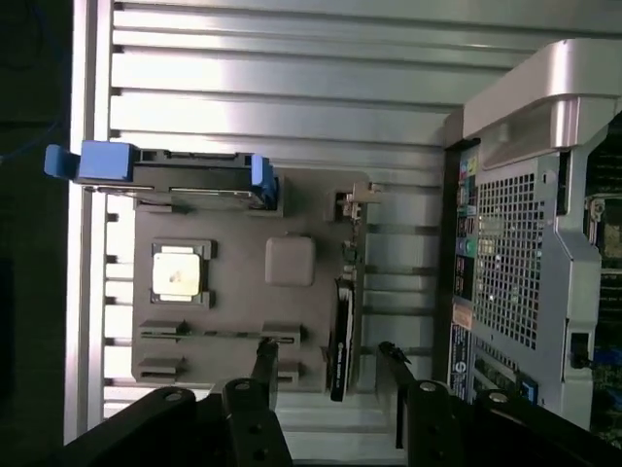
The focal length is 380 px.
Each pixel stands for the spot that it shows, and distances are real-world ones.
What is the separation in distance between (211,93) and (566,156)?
299 mm

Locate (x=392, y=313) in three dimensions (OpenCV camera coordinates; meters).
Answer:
(0.081, 0.074, 0.377)

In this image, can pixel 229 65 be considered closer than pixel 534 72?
No

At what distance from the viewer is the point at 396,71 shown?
14.54 inches

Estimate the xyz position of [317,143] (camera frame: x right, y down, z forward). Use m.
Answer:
(0.007, -0.091, 0.370)

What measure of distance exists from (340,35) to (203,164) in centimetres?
23.6

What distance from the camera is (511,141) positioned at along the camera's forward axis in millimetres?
276

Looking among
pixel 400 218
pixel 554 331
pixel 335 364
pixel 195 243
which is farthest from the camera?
pixel 400 218

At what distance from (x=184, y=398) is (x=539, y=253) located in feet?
0.741

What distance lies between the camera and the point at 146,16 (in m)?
0.365

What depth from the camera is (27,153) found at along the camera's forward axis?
124.4 cm

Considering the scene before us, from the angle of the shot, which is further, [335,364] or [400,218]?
[400,218]

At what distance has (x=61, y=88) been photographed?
123.9cm

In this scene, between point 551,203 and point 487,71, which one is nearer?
point 551,203

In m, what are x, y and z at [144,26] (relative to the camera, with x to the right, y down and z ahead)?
(-0.160, -0.204, 0.365)

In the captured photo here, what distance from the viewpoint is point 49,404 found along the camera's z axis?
1265 millimetres

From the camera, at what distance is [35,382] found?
49.74 inches

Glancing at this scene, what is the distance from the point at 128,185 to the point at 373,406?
30.5 centimetres

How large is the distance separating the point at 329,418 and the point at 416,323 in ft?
0.419

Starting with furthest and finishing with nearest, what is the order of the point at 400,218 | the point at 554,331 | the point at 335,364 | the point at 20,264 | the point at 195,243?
the point at 20,264 → the point at 400,218 → the point at 195,243 → the point at 335,364 → the point at 554,331

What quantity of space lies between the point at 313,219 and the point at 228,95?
0.144 m

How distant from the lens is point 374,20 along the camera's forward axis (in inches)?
14.47

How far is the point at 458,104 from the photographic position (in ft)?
1.216
